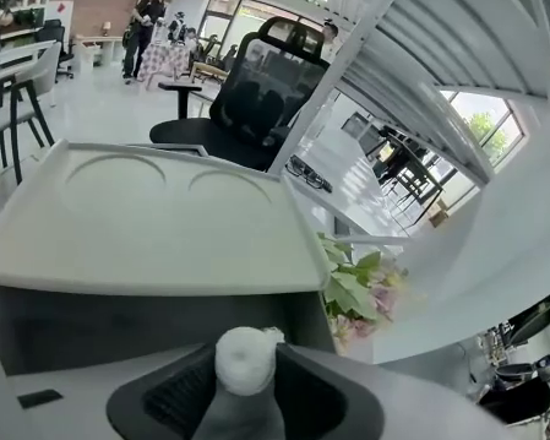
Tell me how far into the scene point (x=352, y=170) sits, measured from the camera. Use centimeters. 97.4 centimeters, roughly.
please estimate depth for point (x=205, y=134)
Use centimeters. Somewhere near 83.9 centimeters.
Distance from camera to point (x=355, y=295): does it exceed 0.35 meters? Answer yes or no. no
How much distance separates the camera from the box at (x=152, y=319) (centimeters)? Depth: 12.9 centimeters.
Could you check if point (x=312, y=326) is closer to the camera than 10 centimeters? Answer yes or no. no
